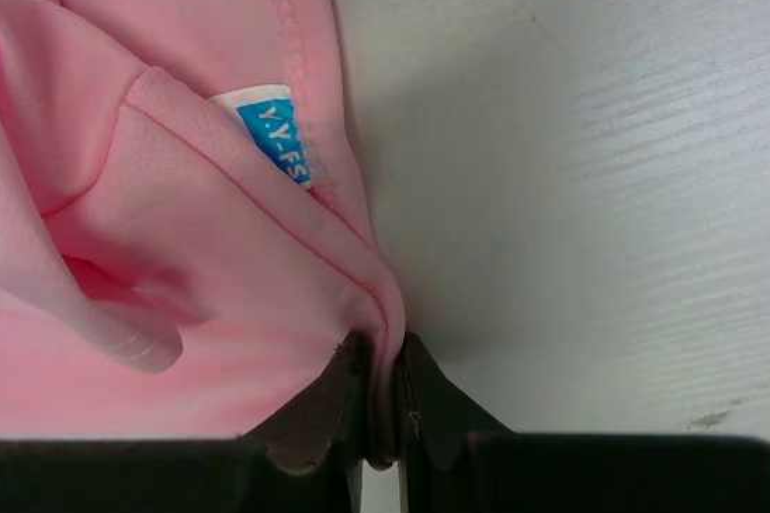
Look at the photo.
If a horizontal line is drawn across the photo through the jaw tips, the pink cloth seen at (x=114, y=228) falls above it.
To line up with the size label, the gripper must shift left.
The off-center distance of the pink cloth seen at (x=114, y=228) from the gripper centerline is 2.5 in to the left.
